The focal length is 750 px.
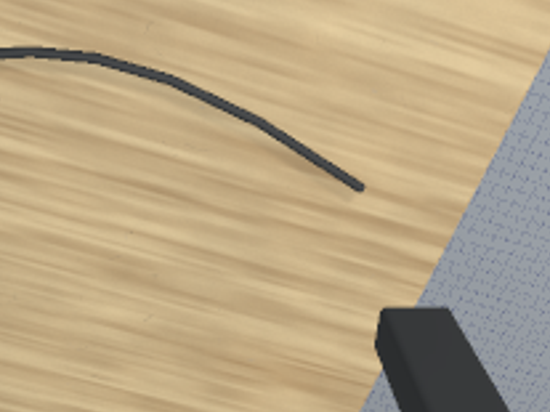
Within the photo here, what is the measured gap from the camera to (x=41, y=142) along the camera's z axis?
0.293 meters

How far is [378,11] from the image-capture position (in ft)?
0.944

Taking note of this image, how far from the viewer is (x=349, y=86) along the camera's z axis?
0.297 m

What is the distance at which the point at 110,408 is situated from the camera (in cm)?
34.8

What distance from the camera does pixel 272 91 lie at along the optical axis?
29.5cm
